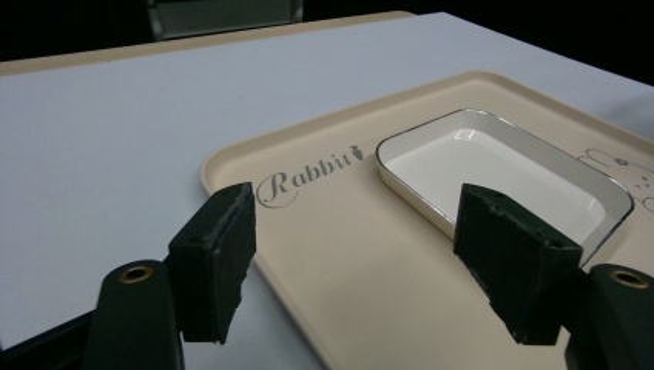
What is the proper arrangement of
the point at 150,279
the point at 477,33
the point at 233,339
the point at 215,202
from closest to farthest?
the point at 150,279
the point at 215,202
the point at 233,339
the point at 477,33

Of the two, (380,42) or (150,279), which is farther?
(380,42)

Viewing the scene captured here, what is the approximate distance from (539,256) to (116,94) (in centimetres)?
38.1

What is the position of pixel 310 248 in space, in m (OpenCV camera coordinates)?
(-0.010, 0.040, 0.211)

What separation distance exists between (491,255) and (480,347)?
11.6 cm

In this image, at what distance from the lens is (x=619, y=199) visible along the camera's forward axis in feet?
0.838

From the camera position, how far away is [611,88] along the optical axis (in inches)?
17.80

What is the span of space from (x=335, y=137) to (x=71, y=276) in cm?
21.3

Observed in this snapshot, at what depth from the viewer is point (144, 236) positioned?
8.38 inches

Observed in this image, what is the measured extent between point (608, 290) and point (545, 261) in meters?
0.011

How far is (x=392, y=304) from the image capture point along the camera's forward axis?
187mm

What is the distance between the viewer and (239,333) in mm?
170

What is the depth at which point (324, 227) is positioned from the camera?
0.740ft

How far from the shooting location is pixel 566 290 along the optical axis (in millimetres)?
70

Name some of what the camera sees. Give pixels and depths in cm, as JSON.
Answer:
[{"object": "tray", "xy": [324, 255], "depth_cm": 20.9}, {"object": "dish", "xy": [500, 165], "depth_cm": 29.2}]

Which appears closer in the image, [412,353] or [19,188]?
[412,353]

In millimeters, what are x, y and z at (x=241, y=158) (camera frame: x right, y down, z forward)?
(-68, -22, 267)

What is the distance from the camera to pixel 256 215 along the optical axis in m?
0.229
